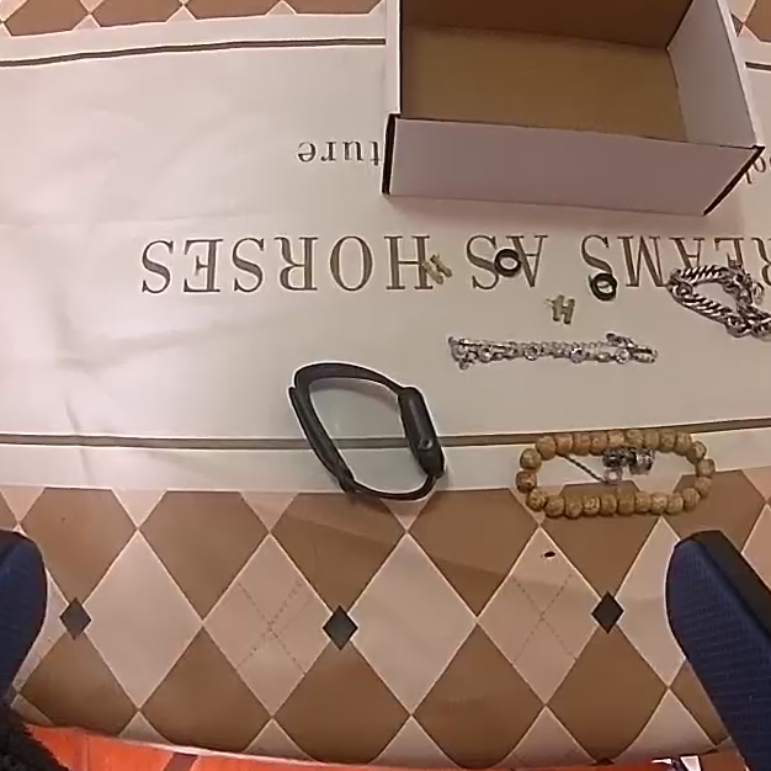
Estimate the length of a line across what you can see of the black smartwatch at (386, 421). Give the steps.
Physical span ≈ 5.5 cm
Edges: (314, 452), (426, 404)
Span in the image = √((426 − 314)² + (452 − 404)²) = 122 px
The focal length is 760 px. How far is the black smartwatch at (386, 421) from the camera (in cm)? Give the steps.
Distance from the camera = focal length × physical span / span in the image = 760 × 5.5 / 122 = 34.3 cm
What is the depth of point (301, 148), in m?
0.392
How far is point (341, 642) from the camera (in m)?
0.310
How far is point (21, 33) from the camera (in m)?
0.422
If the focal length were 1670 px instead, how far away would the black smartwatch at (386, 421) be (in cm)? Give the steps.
Distance from the camera = focal length × physical span / span in the image = 1670 × 5.5 / 122 = 75.3 cm
